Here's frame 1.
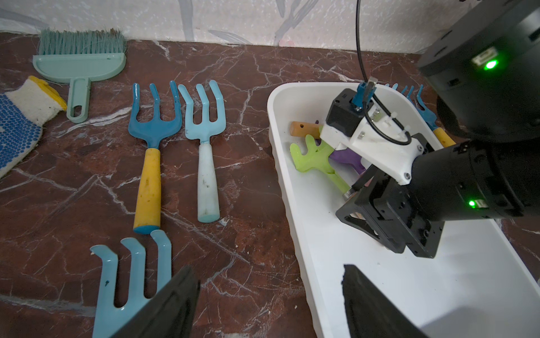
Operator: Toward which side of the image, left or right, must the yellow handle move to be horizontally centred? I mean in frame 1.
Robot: Right.
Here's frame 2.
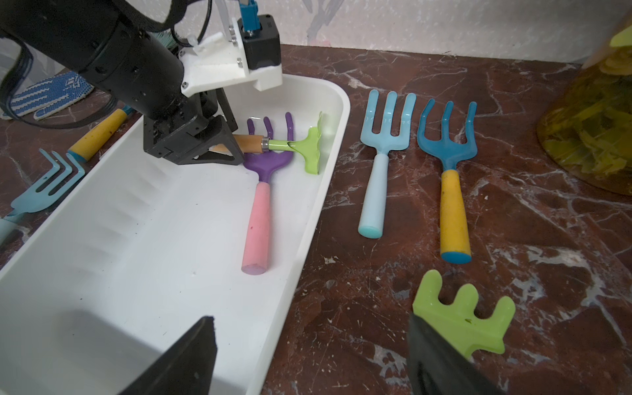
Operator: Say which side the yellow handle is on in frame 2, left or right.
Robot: Right.
